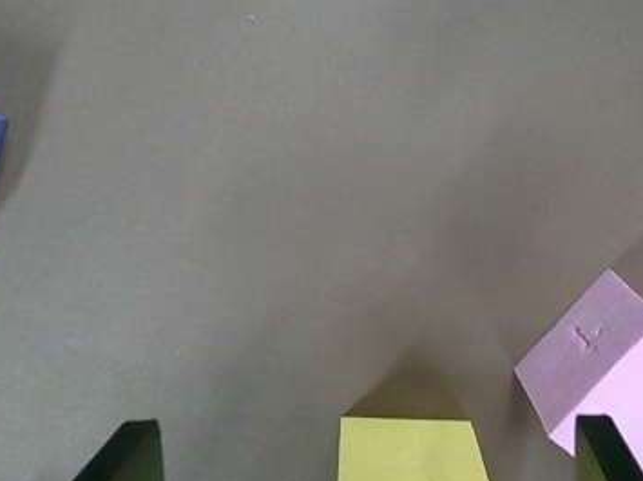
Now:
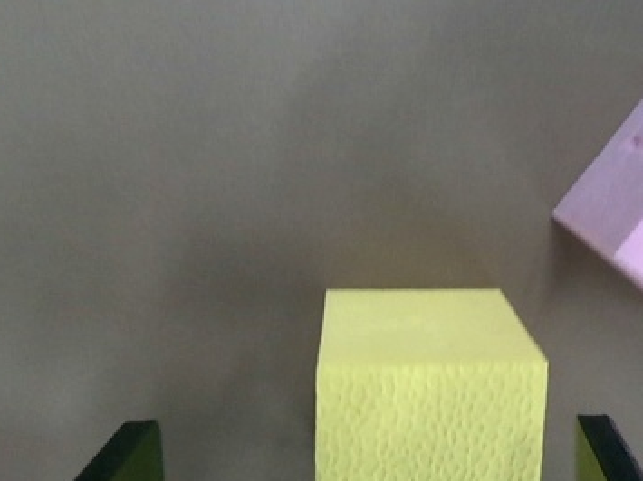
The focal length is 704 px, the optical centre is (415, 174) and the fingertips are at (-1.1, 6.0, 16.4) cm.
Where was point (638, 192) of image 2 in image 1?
[572, 384]
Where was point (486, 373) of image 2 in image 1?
out of view
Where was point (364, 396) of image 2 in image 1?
out of view
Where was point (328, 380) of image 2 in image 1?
out of view
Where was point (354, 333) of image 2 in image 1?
[362, 467]
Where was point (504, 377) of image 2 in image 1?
out of view
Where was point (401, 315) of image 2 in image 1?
[396, 447]
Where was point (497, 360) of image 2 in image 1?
out of view
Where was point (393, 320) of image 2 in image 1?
[390, 454]
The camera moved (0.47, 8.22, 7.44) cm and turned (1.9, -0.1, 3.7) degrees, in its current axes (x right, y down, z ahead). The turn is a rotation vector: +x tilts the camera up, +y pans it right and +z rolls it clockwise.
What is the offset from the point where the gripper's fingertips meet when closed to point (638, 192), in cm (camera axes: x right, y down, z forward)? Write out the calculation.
Same point in image 1: (572, 384)
Lens distortion: small
Without the rotation = (572, 384) rotated by (-1.9, 0.1, -3.7) degrees = (589, 399)
Shift in y = 399 - 192 = 207 px
Pixels from centre = 399 - 174 = 225 px
Depth = (focal length * move down - pixels from centre * move ahead) / shift = (704 * 8.22 - 225 * 7.44) / 207 = (5786.88 - 1674) / 207 = 4112.88 / 207 = 19.9 cm
Right of the camera = (x - centre x) * depth / focal length = (638 - 415) * 19.9 / 704 = 6.3 cm
Down from the camera = (y - centre y) * depth / focal length = (192 - 174) * 19.9 / 704 = 0.5 cm
Offset = (right, down, depth) - fingertips = (6.3, 0.5, 19.9) - (-1.1, 6.0, 16.4) = (7.4, -5.5, 3.5) cm
Is that point where the fingertips would close? no
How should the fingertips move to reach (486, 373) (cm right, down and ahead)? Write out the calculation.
Same point in image 1: out of view, so can't triangulate
Estimated depth: about 18.1 cm
Right of the camera = (x - centre x) * depth / focal length = (486 - 415) * 18.1 / 704 = 1.8 cm
Down from the camera = (y - centre y) * depth / focal length = (373 - 174) * 18.1 / 704 = 5.1 cm
Offset = (right, down, depth) - fingertips = (1.8, 5.1, 18.1) - (-1.1, 6.0, 16.4) = (2.9, -0.9, 1.7) cm
Is that point where the fingertips would close? no
